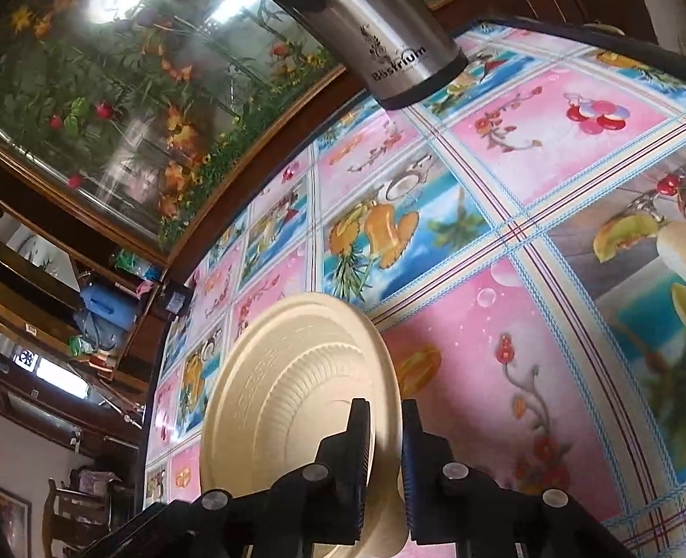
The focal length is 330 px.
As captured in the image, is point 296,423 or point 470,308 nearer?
point 470,308

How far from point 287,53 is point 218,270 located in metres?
0.925

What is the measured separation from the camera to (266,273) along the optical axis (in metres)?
0.348

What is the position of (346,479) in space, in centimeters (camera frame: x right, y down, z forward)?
(0.0, 5.0, 7.3)

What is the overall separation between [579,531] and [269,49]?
1320 millimetres

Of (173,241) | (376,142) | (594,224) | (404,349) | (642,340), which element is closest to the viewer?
(642,340)

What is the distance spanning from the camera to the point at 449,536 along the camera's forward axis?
2.07 inches

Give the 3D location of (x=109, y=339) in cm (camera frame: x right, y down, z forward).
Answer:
(-138.8, 29.3, 155.4)

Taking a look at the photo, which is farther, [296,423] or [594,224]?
[296,423]

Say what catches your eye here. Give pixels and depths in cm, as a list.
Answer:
- beige pulp bowl [292,410]: 18.7 cm

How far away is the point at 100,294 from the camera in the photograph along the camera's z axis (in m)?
1.416

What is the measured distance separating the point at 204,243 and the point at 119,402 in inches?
59.16

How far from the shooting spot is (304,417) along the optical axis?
181 millimetres

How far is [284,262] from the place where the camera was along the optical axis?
1.081ft

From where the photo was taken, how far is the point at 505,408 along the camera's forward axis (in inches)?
4.41

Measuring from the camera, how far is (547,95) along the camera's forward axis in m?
0.186

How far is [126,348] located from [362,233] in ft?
6.020

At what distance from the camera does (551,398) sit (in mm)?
100
